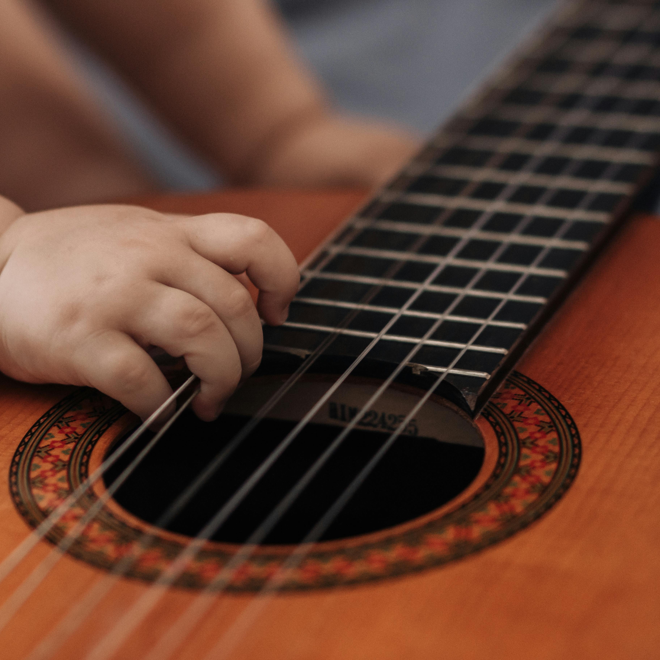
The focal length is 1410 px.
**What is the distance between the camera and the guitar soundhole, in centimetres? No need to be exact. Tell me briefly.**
Estimated at 29 cm.

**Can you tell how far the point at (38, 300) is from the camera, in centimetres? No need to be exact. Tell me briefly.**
That's 31 cm.

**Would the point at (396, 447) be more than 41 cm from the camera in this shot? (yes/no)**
no

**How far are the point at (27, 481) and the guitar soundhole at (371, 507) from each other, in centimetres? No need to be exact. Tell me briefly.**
Just about 7 cm.

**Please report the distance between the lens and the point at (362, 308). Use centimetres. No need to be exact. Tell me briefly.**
Around 35 cm.

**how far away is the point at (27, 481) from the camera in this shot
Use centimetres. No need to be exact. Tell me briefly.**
About 30 cm.

